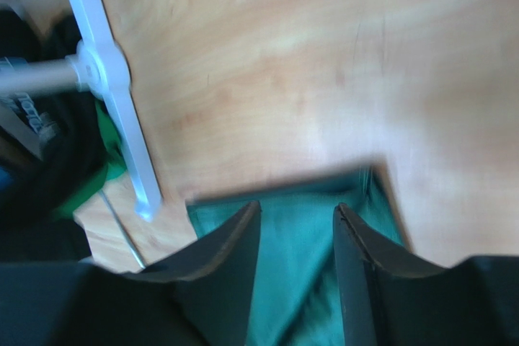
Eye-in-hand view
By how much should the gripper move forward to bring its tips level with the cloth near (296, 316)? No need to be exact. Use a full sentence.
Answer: The along-axis distance from the fingertips to the cloth near (296, 316) works out to 1 centimeter.
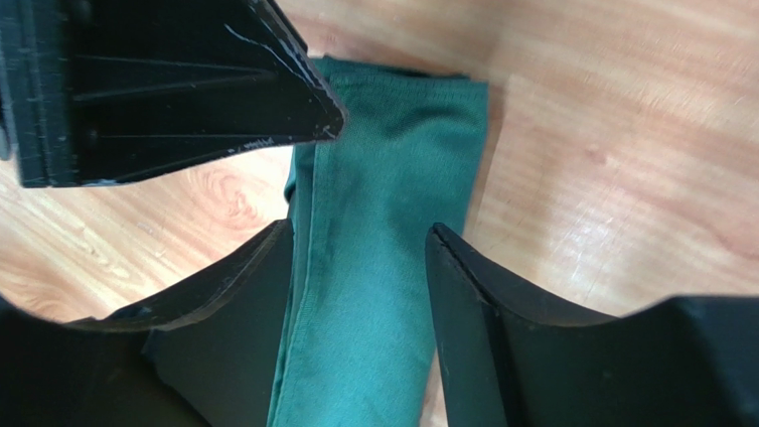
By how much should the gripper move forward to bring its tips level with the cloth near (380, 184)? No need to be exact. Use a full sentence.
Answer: The along-axis distance from the fingertips to the cloth near (380, 184) works out to 4 centimeters.
